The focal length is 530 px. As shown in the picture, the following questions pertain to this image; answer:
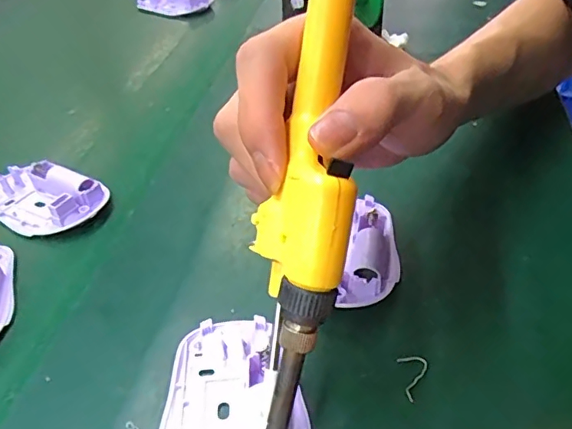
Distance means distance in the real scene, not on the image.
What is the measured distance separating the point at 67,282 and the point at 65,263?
17 millimetres

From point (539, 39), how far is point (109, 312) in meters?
0.324

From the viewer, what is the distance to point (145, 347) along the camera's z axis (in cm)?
28.4

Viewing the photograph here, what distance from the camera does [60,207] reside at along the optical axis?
1.123 feet

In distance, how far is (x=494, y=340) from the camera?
0.868ft

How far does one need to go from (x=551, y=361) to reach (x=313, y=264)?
15.6 cm

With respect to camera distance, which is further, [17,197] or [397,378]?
[17,197]

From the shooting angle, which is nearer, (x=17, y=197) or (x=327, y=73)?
(x=327, y=73)

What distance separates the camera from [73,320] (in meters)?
0.279

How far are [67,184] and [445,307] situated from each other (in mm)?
259

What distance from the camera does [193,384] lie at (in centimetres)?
24.5

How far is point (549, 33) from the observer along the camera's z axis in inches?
14.47

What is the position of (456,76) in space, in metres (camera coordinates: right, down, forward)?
(0.086, -0.069, 0.270)

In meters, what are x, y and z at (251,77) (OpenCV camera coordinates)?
(-0.012, -0.046, 0.184)

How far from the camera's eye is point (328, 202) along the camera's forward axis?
17.0cm

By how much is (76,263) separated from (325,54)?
0.688ft

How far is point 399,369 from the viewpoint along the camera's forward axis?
25.0 centimetres

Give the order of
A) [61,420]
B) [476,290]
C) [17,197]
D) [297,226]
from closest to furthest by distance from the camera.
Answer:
[297,226], [61,420], [476,290], [17,197]

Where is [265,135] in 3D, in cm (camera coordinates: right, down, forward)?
(-0.7, -2.6, 18.2)

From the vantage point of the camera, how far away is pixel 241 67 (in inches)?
7.35

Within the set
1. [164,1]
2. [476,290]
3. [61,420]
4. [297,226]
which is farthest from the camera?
[164,1]

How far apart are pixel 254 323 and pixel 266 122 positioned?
0.405ft

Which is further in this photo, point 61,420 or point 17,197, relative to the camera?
point 17,197
